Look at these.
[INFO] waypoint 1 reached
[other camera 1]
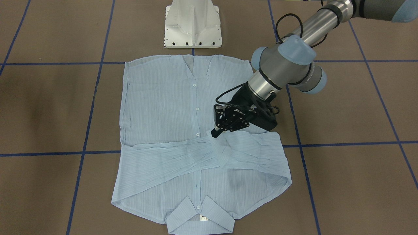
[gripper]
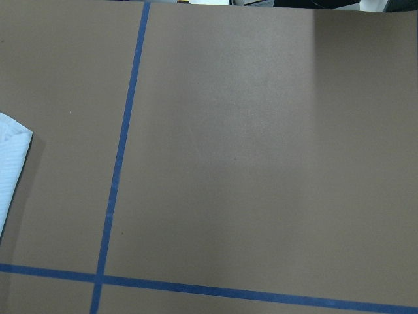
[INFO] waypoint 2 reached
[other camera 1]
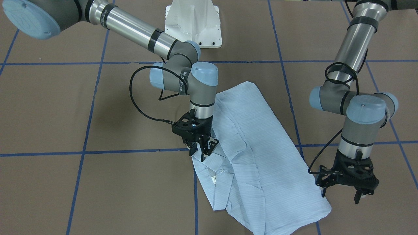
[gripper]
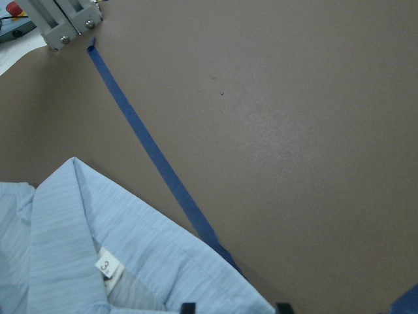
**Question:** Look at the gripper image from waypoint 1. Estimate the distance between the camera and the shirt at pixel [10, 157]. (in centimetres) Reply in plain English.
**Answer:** About 40.6 cm.

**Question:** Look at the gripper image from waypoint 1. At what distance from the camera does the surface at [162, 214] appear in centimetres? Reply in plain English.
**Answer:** It's about 38.9 cm away.

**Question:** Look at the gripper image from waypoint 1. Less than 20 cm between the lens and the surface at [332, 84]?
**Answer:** No

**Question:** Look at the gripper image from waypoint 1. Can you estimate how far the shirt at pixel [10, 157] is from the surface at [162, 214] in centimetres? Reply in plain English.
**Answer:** 22.1 cm

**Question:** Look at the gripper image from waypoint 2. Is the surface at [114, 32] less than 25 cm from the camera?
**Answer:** No

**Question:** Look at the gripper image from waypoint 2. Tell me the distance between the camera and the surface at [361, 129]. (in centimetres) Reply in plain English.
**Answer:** Depth: 20.6 cm.

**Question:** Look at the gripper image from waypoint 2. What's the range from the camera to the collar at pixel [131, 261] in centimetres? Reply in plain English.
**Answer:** The depth is 20.0 cm.

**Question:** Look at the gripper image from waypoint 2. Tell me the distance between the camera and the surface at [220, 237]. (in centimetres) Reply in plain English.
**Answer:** That's 19.4 cm.

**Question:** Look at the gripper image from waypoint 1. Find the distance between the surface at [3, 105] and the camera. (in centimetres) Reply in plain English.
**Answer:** The surface at [3, 105] sits about 43.9 cm away.

